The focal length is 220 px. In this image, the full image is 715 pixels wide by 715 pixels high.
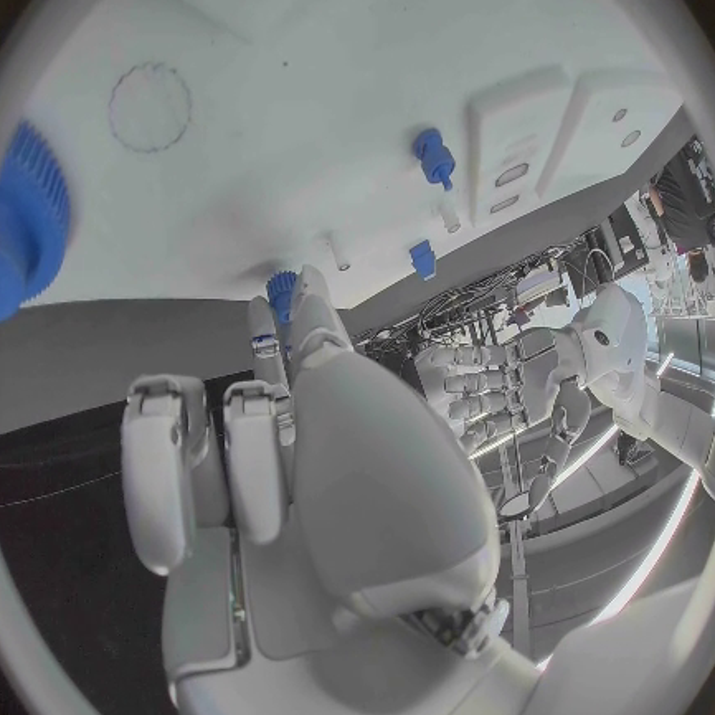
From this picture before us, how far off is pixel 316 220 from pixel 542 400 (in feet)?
0.880

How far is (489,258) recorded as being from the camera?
32.8 centimetres

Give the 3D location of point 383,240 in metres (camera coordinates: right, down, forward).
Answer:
(0.019, -0.066, 0.149)

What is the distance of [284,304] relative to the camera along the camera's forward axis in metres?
0.124

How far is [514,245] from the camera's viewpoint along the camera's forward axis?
0.297m

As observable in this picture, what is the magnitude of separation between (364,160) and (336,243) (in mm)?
48

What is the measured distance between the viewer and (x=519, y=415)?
0.705 ft

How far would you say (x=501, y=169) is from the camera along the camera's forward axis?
0.092 metres

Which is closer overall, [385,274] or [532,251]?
[385,274]

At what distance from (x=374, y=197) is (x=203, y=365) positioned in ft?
0.873

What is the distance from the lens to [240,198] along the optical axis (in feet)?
0.233

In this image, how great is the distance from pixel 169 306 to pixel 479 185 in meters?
0.196

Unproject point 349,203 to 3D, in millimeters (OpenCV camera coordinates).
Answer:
(-4, -62, 102)

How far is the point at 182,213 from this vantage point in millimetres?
61

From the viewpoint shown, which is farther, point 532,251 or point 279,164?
point 532,251

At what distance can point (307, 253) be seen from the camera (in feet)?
0.419

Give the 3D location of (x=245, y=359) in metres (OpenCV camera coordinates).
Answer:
(-0.171, 0.002, 0.314)

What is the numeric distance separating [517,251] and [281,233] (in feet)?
1.437

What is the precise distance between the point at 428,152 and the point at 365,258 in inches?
3.73

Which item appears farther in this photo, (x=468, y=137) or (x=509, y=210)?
(x=509, y=210)

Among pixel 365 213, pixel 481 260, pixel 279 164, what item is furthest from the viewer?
pixel 481 260

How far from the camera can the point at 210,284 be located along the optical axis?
110 millimetres

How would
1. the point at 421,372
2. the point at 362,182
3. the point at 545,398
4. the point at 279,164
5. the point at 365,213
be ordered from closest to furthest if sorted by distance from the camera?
the point at 279,164
the point at 362,182
the point at 365,213
the point at 545,398
the point at 421,372
